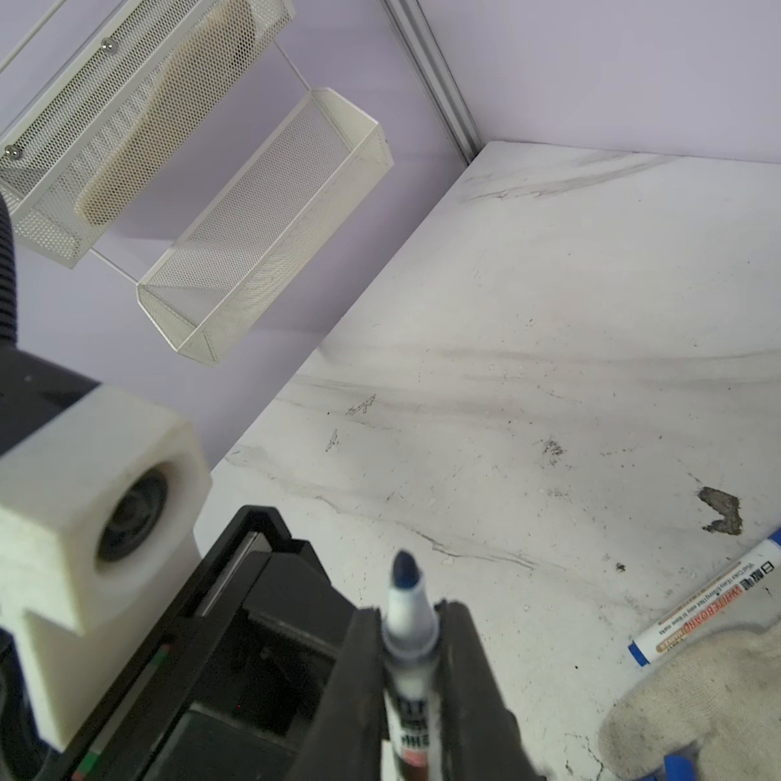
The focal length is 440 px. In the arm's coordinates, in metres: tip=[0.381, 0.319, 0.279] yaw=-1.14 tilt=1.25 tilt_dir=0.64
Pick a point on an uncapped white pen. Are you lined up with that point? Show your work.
Uncapped white pen: at (409, 632)
Spot straight below the gripper: (633, 727)
Gap right in the image ≈ 0.010 m (as if seen from straight overhead; perspective puts the point's pixel left of the landing spot)
Gap up in the image ≈ -0.005 m (as if seen from straight overhead; perspective puts the point's pixel above the landing spot)
Image right, in the arm's axes = (cos(yaw), sin(yaw)) = (cos(-1.14), sin(-1.14)) = (0.418, -0.909)
Image up, in the arm's axes = (-sin(yaw), cos(yaw)) = (0.909, 0.418)
Move = gap right · image right + gap up · image up = 0.010 · (0.418, -0.909) + (-0.005) · (0.909, 0.418) = (0.000, -0.011) m
Goal = tip + move = (0.381, 0.319) + (0.000, -0.011) = (0.381, 0.308) m
Length of the move = √(0.000² + (-0.011)²) = 0.011 m
Lined up (within 0.02 m)? 0.011 < 0.02, so yes
